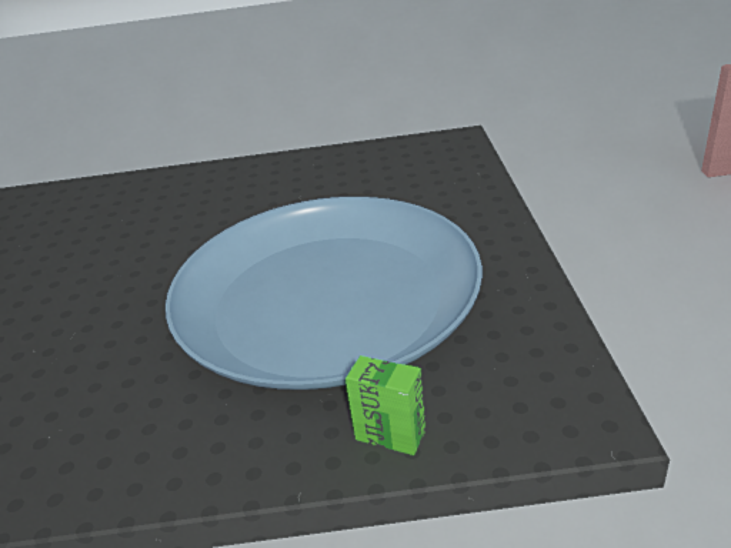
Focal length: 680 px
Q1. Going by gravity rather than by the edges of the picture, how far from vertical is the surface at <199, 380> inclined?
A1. 90°

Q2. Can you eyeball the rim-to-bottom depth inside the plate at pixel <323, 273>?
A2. 2.6 cm

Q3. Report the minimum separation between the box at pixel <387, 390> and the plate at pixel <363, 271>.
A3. 1.1 cm

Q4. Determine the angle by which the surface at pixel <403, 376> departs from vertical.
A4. 90°

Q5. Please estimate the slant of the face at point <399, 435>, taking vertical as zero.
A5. 0°

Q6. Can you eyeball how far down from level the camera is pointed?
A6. 35°

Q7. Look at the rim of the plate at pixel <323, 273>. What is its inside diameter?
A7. 24.7 cm

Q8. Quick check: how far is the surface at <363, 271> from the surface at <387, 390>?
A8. 20.6 cm

